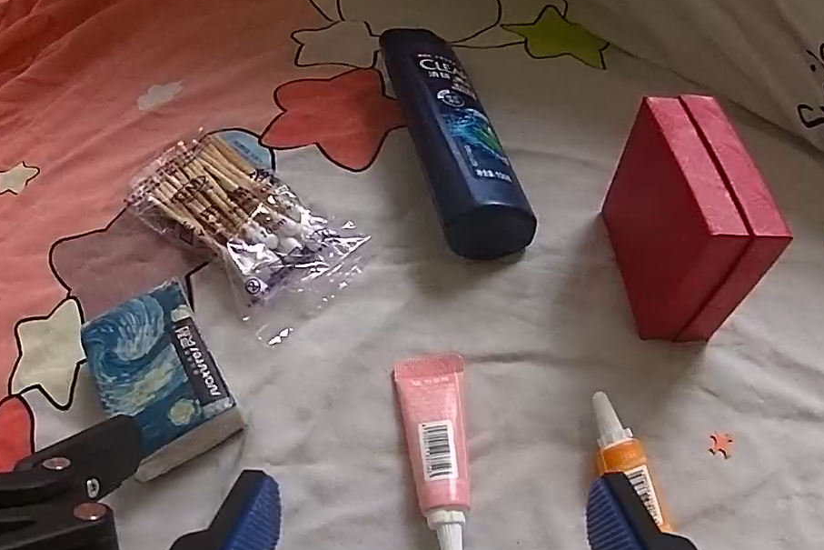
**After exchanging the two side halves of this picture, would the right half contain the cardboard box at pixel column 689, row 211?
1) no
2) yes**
1

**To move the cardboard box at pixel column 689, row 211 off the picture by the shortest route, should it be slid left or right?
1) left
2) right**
2

